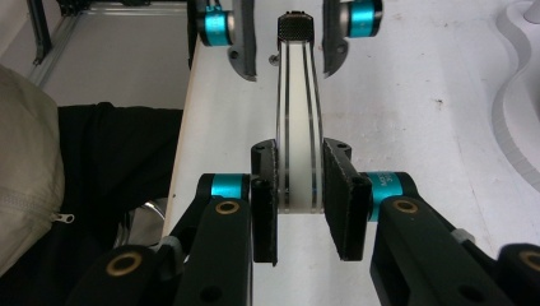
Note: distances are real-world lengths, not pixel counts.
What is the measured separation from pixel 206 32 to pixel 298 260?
6.90 inches

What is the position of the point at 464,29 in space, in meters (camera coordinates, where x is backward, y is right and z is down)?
(-0.319, 0.226, -0.143)

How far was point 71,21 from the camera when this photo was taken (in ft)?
4.214

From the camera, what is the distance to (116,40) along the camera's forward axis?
120.9cm

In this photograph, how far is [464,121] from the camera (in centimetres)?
26.5

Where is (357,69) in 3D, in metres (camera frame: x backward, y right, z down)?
(-0.302, 0.096, -0.091)

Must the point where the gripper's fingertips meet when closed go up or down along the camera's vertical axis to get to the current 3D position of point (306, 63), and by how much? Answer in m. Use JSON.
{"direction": "up", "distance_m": 0.040}

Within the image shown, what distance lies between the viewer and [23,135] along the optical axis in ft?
1.029

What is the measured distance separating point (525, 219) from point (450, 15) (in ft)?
0.805

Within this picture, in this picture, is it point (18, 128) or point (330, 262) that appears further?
point (18, 128)

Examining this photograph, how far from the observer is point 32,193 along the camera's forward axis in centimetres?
30.8

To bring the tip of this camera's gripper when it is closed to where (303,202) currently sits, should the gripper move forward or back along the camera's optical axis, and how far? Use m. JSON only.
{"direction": "back", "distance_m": 0.021}

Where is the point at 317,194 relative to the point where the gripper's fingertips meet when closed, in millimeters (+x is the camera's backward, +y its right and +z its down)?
(21, 7, 7)

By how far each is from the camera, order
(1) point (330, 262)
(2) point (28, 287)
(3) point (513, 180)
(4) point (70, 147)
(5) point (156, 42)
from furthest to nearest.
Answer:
(5) point (156, 42)
(4) point (70, 147)
(2) point (28, 287)
(3) point (513, 180)
(1) point (330, 262)

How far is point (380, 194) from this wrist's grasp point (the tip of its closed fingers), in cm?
4.5

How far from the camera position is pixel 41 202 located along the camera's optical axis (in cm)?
31.8

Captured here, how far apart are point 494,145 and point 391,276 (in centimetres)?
26.1

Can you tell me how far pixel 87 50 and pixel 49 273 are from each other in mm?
1178

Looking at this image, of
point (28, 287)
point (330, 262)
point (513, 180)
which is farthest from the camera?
point (28, 287)

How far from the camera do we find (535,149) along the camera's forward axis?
234mm

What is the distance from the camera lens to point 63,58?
1176mm

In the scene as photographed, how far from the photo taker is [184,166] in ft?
0.858

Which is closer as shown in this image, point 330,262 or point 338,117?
point 330,262

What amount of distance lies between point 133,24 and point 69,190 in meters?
1.143

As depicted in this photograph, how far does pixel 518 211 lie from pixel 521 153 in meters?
0.049

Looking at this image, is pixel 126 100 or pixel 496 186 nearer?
pixel 496 186

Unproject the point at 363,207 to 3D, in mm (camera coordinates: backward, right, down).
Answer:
(-72, 25, 14)
